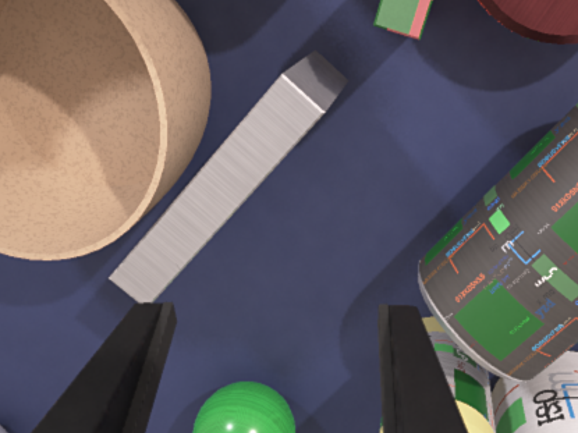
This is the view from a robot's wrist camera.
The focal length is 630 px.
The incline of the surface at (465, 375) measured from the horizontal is 90°.
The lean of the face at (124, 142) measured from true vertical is 90°.
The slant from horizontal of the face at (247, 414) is 64°.
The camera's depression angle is 65°.
